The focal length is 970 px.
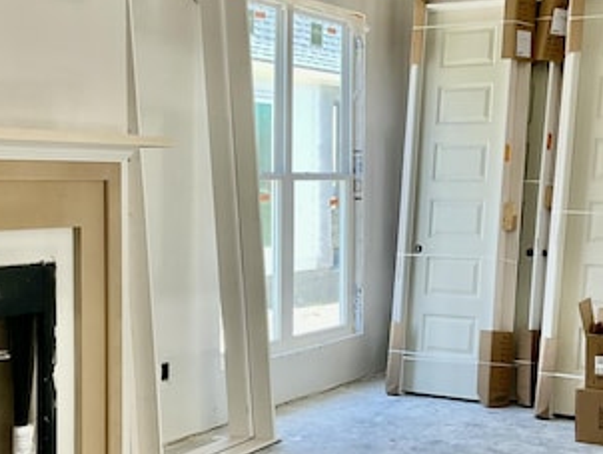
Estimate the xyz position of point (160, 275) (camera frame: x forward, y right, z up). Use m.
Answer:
(4.73, -0.69, -0.24)

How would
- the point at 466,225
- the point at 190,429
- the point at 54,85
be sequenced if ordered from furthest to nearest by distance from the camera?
the point at 466,225 → the point at 190,429 → the point at 54,85

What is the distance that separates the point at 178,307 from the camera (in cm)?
482

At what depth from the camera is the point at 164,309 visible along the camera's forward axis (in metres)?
4.74

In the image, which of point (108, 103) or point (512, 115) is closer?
point (108, 103)

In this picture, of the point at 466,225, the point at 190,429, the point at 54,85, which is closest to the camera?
the point at 54,85

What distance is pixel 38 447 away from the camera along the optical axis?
341 centimetres

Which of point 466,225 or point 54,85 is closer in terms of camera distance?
point 54,85

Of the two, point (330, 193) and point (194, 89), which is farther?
point (330, 193)

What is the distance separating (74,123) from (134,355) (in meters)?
1.08

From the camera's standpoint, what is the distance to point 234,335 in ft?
15.7

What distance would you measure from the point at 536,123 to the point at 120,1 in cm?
295

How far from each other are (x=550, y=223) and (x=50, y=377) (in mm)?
3230

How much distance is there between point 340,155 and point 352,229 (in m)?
0.48

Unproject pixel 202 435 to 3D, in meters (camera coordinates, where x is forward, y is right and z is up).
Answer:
(4.91, -0.50, -1.06)

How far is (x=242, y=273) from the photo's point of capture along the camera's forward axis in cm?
477

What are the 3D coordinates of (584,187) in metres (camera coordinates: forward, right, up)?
(5.47, 1.58, 0.22)

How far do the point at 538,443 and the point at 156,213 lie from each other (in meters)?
2.23

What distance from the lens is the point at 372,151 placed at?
6.34 meters

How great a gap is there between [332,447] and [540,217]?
1.92 metres

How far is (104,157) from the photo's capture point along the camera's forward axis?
3560mm

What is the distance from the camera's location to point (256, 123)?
5083 millimetres

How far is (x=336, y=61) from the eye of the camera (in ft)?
19.8
